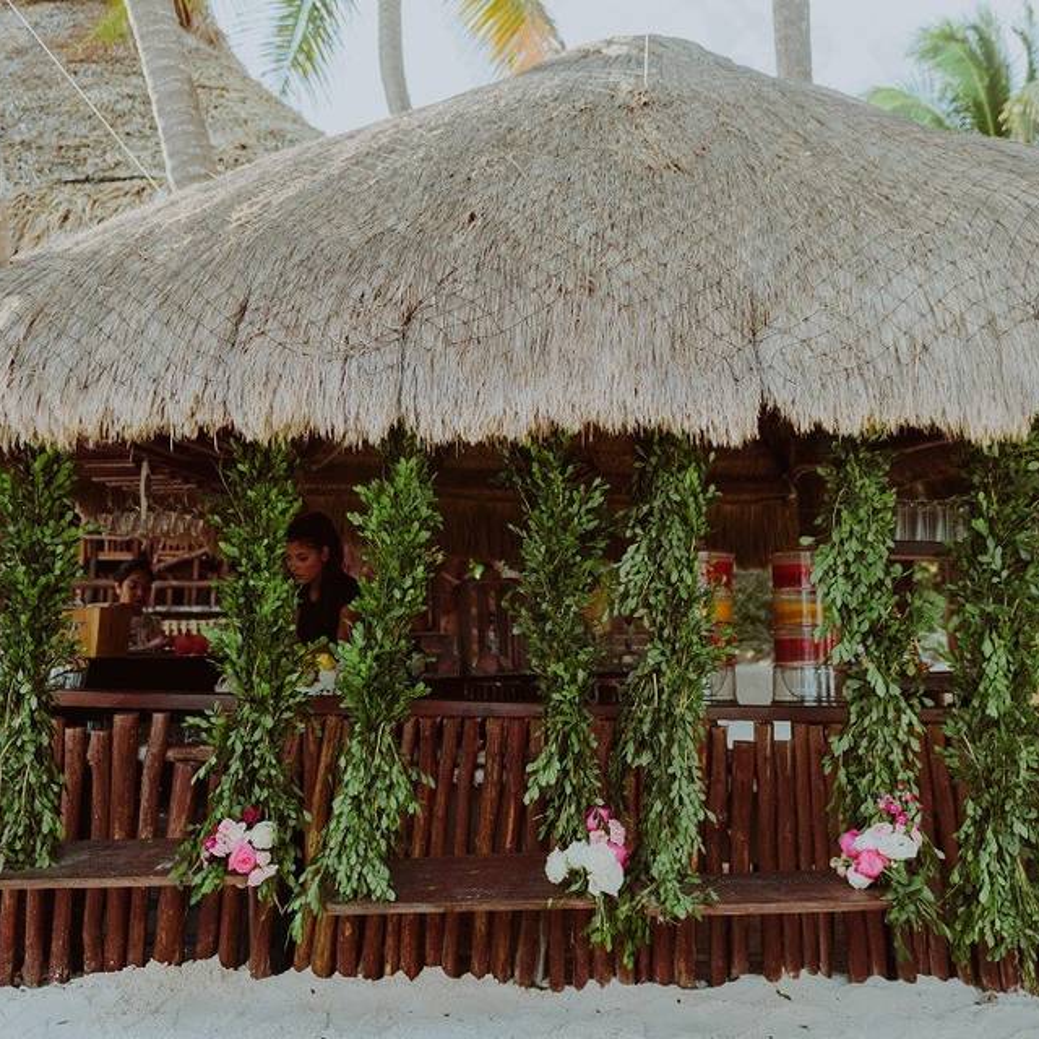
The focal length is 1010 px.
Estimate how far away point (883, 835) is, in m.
3.166
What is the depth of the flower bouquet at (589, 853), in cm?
312.1
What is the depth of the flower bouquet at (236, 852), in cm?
314.5
